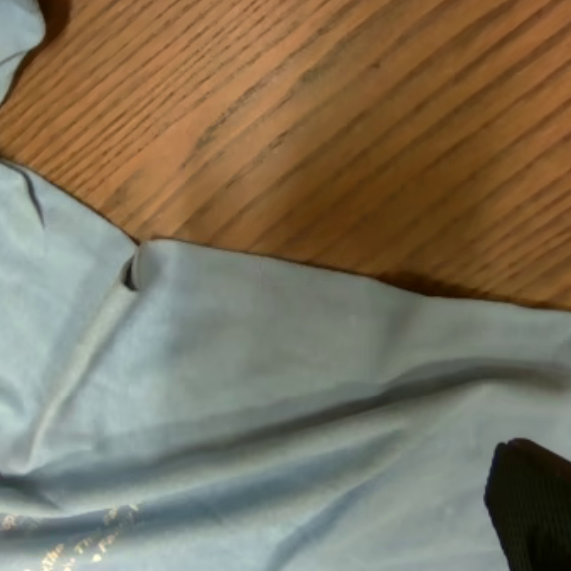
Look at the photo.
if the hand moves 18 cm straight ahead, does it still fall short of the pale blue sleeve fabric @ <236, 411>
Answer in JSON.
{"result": false}
